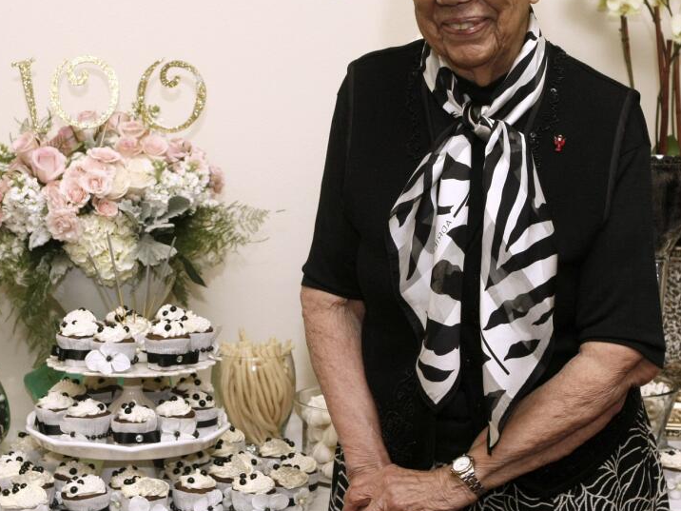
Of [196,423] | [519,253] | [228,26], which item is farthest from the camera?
[228,26]

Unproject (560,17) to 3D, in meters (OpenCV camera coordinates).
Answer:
(0.43, -0.47, 2.29)

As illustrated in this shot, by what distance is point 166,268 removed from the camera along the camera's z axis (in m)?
1.90

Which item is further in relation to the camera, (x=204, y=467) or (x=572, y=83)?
(x=204, y=467)

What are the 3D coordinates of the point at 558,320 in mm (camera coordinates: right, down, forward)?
(263, 78, 1426)

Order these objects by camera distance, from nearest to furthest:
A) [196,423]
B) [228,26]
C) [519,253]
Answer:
1. [519,253]
2. [196,423]
3. [228,26]

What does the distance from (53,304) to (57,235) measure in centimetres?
25

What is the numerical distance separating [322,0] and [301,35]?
0.26 feet

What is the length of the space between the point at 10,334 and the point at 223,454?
567mm

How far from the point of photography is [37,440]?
1703 mm

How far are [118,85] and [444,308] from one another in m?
0.95

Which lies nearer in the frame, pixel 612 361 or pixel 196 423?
pixel 612 361

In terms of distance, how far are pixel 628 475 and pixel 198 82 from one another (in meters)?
1.10

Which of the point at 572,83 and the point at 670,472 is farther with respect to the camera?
the point at 670,472

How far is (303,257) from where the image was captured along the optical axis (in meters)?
2.26

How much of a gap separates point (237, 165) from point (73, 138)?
1.21 feet

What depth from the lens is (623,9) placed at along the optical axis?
2.07 m

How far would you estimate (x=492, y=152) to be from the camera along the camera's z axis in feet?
4.53

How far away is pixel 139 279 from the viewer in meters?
1.90

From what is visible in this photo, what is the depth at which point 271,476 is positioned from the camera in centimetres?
172

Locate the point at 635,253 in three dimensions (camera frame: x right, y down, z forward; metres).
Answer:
(0.34, 0.00, 1.38)

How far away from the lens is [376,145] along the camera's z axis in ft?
4.86

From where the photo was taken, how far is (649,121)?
2344 mm
